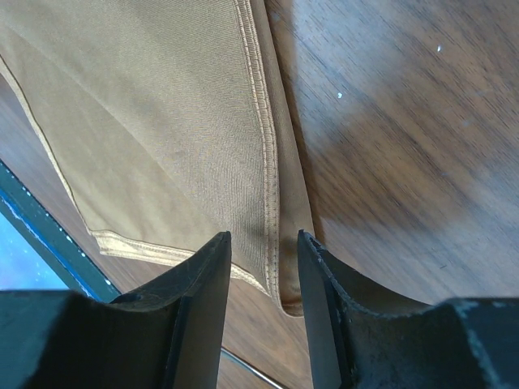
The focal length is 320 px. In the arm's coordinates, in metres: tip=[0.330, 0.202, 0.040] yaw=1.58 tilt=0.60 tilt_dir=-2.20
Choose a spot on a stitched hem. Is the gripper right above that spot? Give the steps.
Stitched hem: at (246, 12)
Going straight down, the gripper lands at: (276, 223)
Error right in the image: about -0.021 m
Error up in the image: about 0.092 m
Image right, in the arm's axes = (cos(yaw), sin(yaw)) = (cos(1.58), sin(1.58)) = (-0.009, 1.000)
Image up, in the arm's axes = (-sin(yaw), cos(yaw)) = (-1.000, -0.009)
Move = error right * image right + error up * image up = -0.021 * (-0.009, 1.000) + 0.092 * (-1.000, -0.009) = (-0.092, -0.022) m
Goal = tip + move = (0.330, 0.202) + (-0.092, -0.022) = (0.238, 0.180) m
Distance to move = sqrt((-0.092)^2 + (-0.022)^2) = 0.095 m
Lined up (within 0.02 m)? 0.095 >= 0.02, so no
